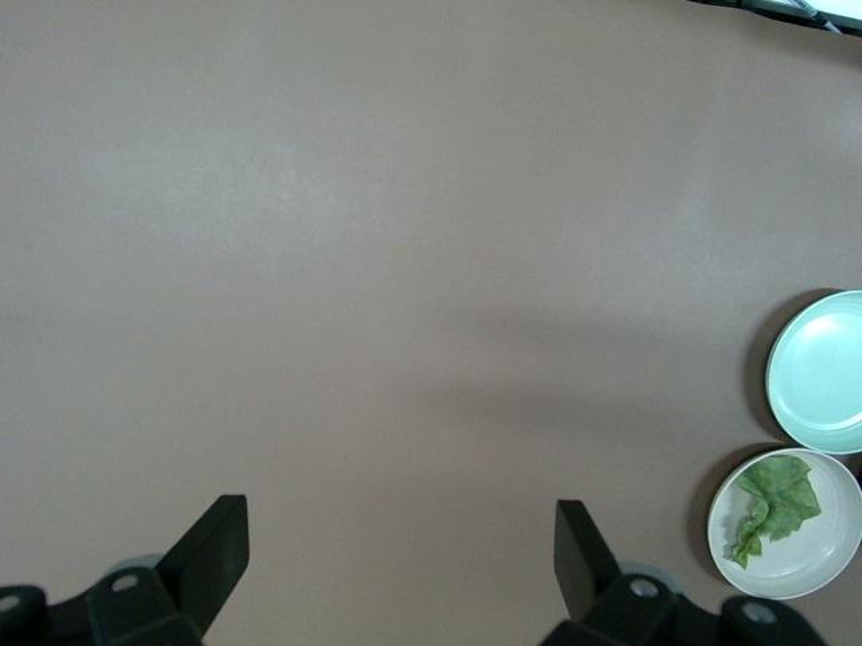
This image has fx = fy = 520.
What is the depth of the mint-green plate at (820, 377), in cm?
62.6
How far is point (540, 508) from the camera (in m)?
0.64
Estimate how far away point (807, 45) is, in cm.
57.8
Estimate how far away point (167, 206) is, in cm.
56.5
